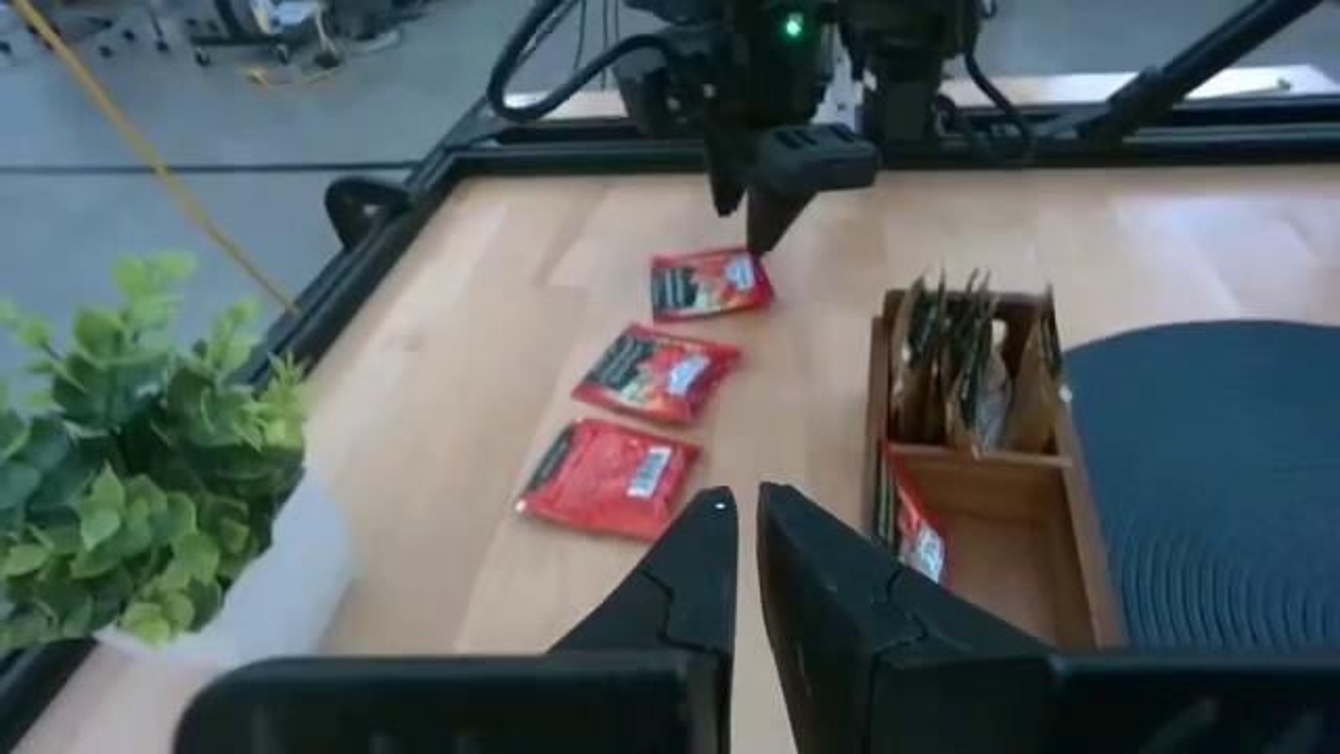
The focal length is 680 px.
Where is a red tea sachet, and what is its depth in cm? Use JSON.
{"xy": [708, 283], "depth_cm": 43.2}
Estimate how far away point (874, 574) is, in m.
0.07
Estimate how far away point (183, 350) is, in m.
0.20
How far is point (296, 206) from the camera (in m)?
2.51
